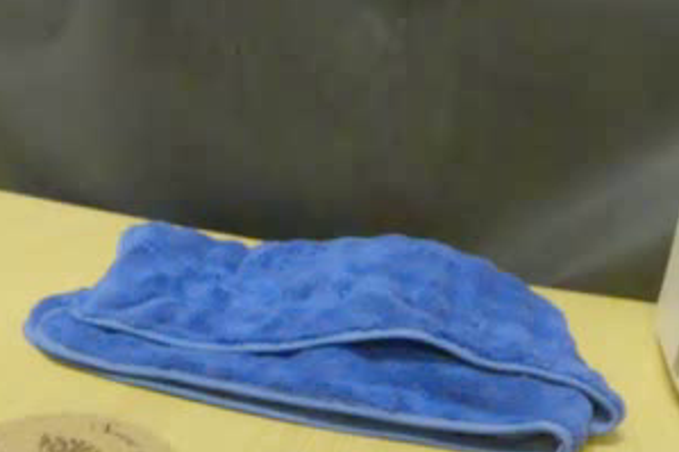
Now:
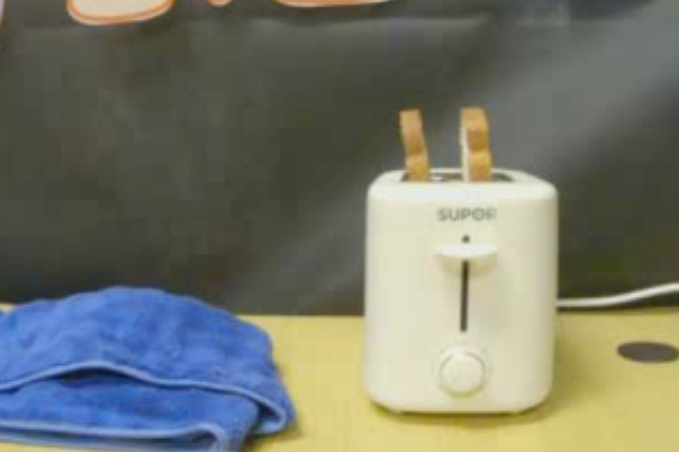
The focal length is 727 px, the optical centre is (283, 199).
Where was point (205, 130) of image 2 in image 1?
[479, 71]
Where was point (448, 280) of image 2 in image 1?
out of view
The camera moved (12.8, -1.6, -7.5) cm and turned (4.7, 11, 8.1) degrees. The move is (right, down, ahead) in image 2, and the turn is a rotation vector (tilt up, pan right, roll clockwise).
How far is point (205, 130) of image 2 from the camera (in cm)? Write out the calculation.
Same point in image 1: (479, 71)
Lens distortion: too large to triangulate
Estimated depth ≈ 80.8 cm
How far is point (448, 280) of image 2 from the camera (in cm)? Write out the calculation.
Same point in image 1: out of view, so can't triangulate
Estimated depth ≈ 44.4 cm
